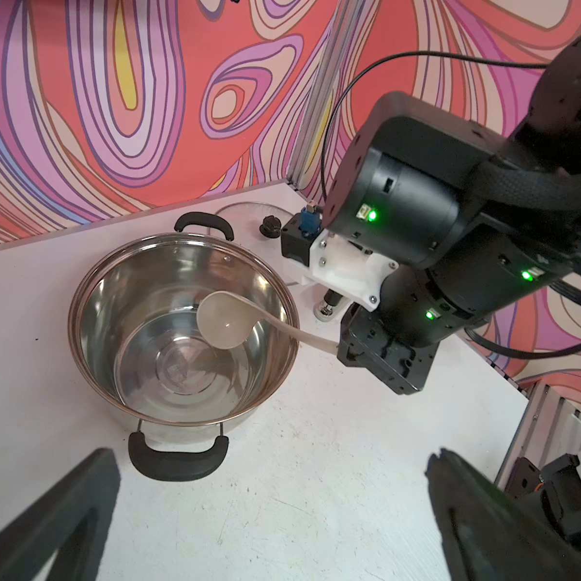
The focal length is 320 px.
<question>In a straight line, how far is the black side handle at pixel (200, 219) from the fingertips?
A: 3.038 m
B: 0.432 m
C: 1.586 m
D: 0.828 m</question>
<answer>B</answer>
<question>In a straight line, how far is the steel pot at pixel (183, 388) from the fingertips?
A: 0.375 m
B: 0.211 m</question>
<answer>A</answer>
